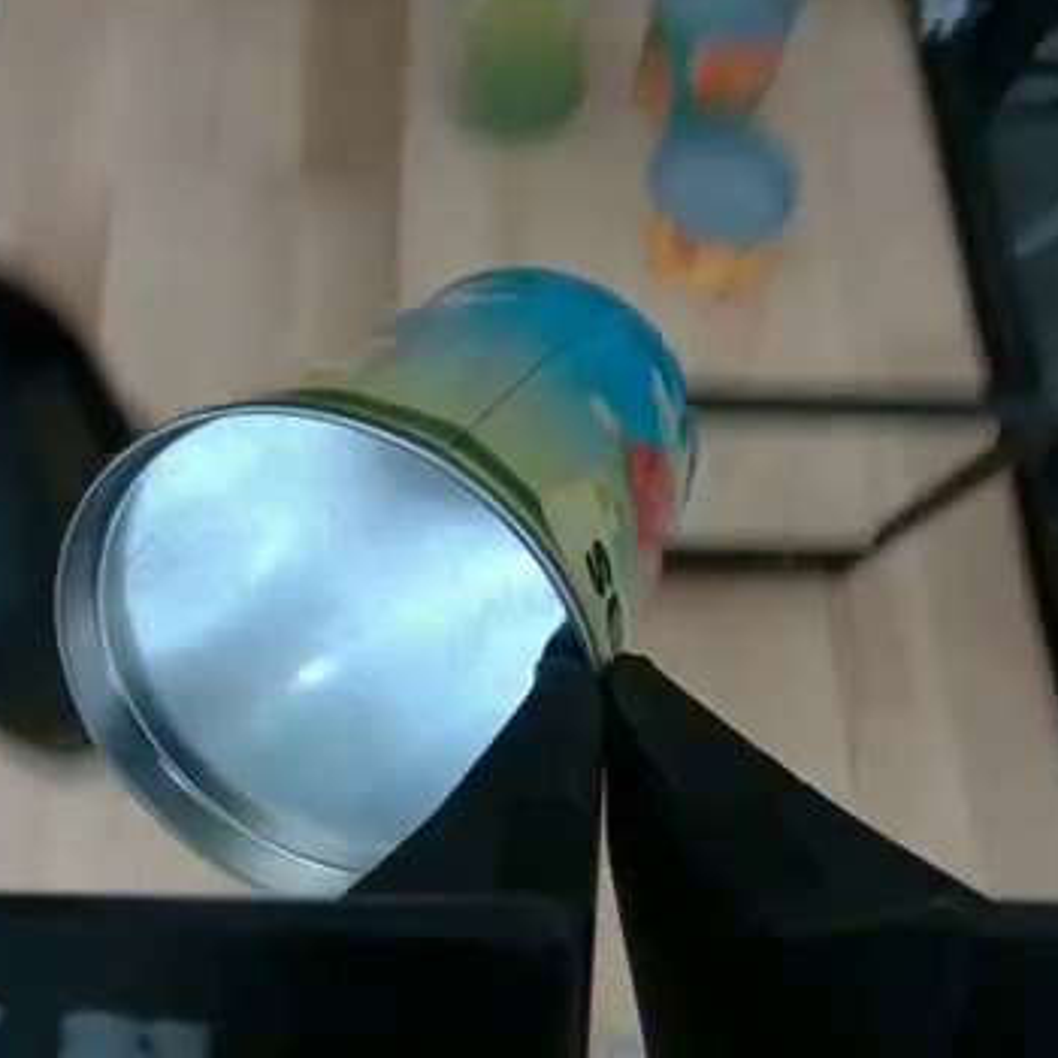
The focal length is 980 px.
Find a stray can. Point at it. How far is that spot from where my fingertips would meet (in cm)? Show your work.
Where the fingertips would meet: at (592, 694), depth ≈ 11.0 cm
Stray can: at (723, 170), depth ≈ 41.3 cm
Ahead = object depth − fingertip depth = 41.3 − 11.0 = 30.3 cm
Right of the fingertips ≈ 8.4 cm
Down from the fingertips ≈ -16.8 cm
Straight-line distance = √(ahead² + right² + down²) = √(30.3² + 8.4² + (-16.8)²) = 35.6 cm
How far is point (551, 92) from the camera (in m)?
0.425
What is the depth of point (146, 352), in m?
0.458
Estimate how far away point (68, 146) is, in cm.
49.4
